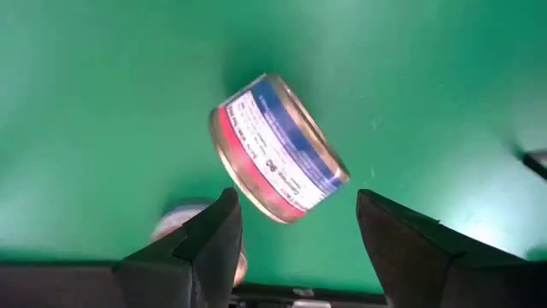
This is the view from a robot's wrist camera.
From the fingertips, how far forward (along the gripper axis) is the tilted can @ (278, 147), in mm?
About 17 mm along the axis.

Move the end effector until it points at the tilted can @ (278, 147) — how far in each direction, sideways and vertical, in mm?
You'd go 10 mm left and 17 mm up.

